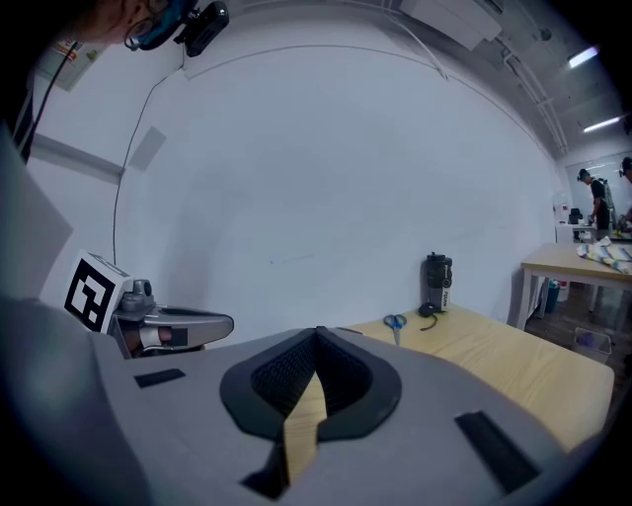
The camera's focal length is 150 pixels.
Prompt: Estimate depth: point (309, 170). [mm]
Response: around 433 mm

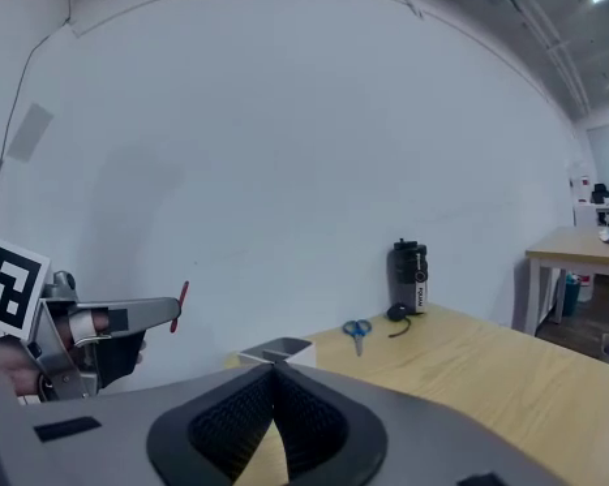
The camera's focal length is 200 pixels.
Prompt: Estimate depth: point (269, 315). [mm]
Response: around 454 mm

